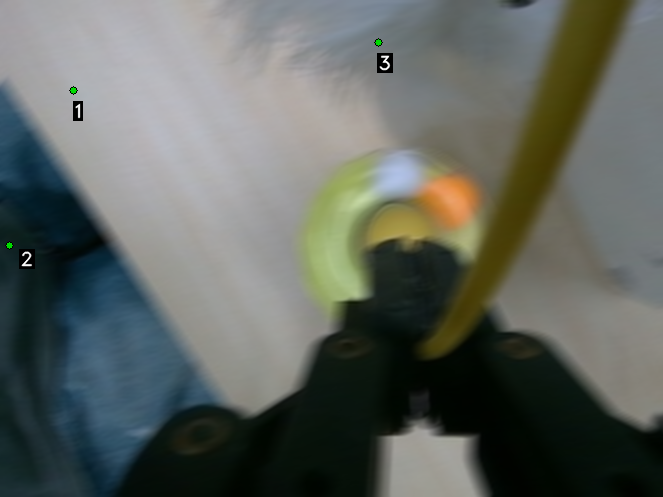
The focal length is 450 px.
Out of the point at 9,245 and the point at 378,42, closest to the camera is the point at 378,42.
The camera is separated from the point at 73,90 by 30.1 cm.
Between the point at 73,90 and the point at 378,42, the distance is 19.7 cm.
